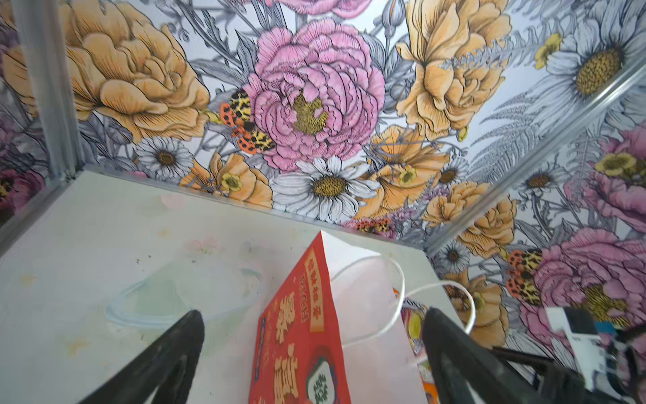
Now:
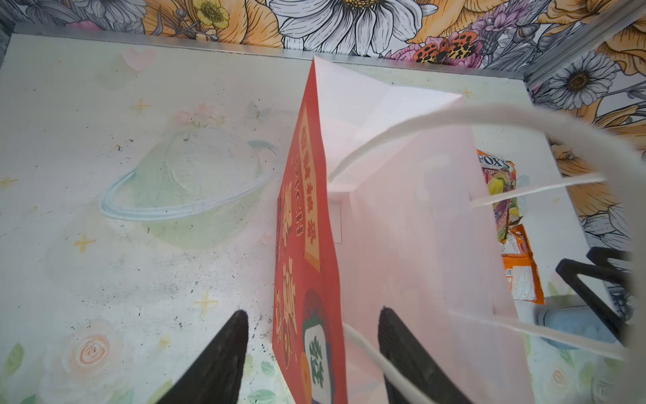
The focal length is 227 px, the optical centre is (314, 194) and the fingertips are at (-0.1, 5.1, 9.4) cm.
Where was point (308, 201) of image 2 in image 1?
[314, 296]
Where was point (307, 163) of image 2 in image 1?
[314, 276]
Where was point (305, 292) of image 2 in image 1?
[310, 353]
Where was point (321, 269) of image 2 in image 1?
[326, 329]
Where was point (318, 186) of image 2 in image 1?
[323, 285]
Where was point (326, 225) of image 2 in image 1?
[330, 303]
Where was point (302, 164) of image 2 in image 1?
[309, 278]
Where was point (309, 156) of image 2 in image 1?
[315, 272]
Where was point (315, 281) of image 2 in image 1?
[321, 339]
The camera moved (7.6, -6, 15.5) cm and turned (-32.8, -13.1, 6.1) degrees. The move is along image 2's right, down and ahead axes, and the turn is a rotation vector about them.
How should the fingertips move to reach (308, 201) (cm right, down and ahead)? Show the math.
Match in image 1: (314, 296)
Lens distortion: small
Corrected for the turn = (314, 296) rotated by (32.8, 13.1, -6.1) degrees = (370, 157)
Parallax in x = 370 - 308 = 62 px
Pixels from centre = 370 - 314 = 56 px
Depth = (focal length · move right - pixels from centre · move ahead) / parallax = (227 · 7.6 - 56 · 15.5) / 62 = (1725.2 - 868) / 62 = 857.2 / 62 = 13.8 cm
Right of the camera = (x - centre x) · depth / focal length = (308 - 314) · 13.8 / 227 = -0.4 cm
Down from the camera = (y - centre y) · depth / focal length = (201 - 194) · 13.8 / 227 = 0.4 cm
Offset = (right, down, depth) - fingertips = (-0.4, 0.4, 13.8) - (-0.1, 5.1, 9.4) = (-0.3, -4.7, 4.4) cm
Between the fingers? no
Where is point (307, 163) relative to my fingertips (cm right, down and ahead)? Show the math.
Match in image 1: (314, 276)
Lens distortion: small
Corrected for the turn = (314, 276) rotated by (32.8, 13.1, -6.1) degrees = (369, 139)
Parallax in x = 369 - 307 = 62 px
Pixels from centre = 369 - 314 = 55 px
Depth = (focal length · move right - pixels from centre · move ahead) / parallax = (227 · 7.6 - 55 · 15.5) / 62 = (1725.2 - 852.5) / 62 = 872.7 / 62 = 14.1 cm
Right of the camera ≈ -0.5 cm
Down from the camera ≈ -1.8 cm
Offset = (right, down, depth) - fingertips = (-0.5, -1.8, 14.1) - (-0.1, 5.1, 9.4) = (-0.4, -6.9, 4.7) cm
Between the fingers? no
